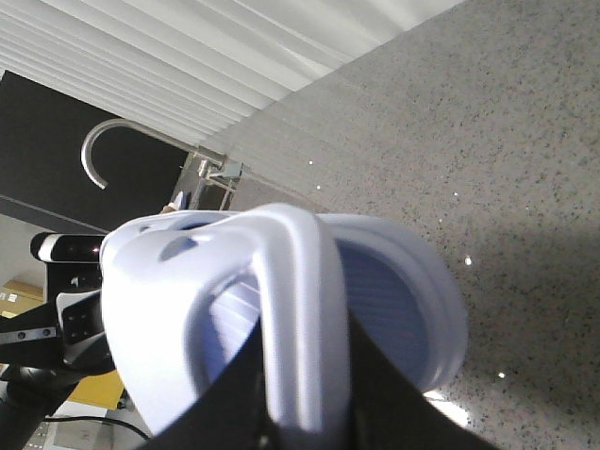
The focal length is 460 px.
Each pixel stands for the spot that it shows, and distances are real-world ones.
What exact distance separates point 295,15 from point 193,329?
682mm

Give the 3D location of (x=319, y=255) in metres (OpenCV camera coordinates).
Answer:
(0.004, 0.006, 0.088)

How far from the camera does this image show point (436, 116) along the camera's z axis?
19.65 inches

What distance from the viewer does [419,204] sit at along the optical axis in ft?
1.53

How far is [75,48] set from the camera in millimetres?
1329

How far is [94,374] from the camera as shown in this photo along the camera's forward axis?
35.6cm

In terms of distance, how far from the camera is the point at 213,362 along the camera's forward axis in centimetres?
12.0

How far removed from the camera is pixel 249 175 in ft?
3.60

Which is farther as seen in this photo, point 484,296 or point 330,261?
point 484,296

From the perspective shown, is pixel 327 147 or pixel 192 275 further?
pixel 327 147

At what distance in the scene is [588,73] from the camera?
345mm

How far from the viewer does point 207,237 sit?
0.12 meters

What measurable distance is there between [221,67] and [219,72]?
0.364 feet

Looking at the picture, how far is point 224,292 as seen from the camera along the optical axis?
0.371 ft

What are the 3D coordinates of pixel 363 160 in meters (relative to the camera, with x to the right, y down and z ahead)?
(0.084, -0.085, 0.611)

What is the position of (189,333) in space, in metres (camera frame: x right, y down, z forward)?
(-0.027, 0.027, 0.115)

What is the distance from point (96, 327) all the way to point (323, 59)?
2.064ft

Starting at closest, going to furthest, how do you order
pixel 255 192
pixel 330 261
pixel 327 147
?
pixel 330 261 < pixel 327 147 < pixel 255 192

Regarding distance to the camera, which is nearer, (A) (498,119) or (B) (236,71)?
(A) (498,119)

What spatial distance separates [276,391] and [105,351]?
0.30 metres

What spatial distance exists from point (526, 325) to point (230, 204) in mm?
907

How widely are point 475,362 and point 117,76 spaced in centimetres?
143.1

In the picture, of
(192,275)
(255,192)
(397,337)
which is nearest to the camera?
(192,275)
